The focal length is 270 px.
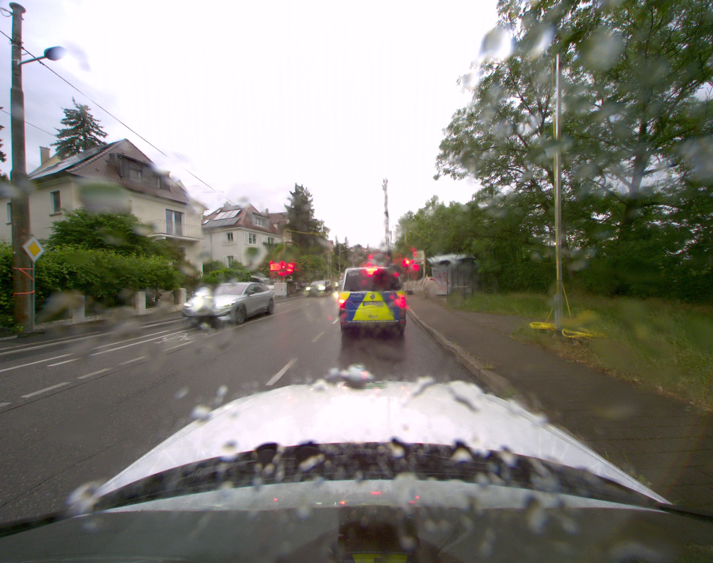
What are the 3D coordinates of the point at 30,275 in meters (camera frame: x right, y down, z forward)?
(-9.74, -0.12, 7.85)

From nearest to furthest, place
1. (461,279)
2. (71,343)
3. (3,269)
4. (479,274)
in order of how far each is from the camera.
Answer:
1. (71,343)
2. (3,269)
3. (461,279)
4. (479,274)

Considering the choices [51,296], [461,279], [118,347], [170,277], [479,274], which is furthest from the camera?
[479,274]

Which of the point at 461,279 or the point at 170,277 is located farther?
the point at 461,279

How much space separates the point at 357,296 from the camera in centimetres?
715

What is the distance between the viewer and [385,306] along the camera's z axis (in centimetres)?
710

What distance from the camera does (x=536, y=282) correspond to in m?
14.8

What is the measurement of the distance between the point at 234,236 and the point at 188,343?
31.1m

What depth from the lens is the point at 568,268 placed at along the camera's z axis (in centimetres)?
1279

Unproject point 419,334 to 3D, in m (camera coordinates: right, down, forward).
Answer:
(1.60, 1.50, 7.37)

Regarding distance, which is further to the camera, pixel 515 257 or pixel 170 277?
pixel 515 257

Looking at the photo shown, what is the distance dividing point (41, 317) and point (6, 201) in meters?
19.6

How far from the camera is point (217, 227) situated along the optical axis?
3555cm

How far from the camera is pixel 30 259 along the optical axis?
309 inches

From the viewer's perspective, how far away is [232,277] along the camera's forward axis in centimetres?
1950

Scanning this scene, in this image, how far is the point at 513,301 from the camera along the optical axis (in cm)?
1176

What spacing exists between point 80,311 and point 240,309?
5.50 metres

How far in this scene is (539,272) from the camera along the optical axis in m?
16.2

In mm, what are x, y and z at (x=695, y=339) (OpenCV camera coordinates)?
(5481, 965, 4378)

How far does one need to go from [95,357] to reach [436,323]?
28.4ft

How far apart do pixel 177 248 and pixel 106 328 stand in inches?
580

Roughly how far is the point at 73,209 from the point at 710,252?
2957 cm

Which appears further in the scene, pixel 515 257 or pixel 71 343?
pixel 515 257
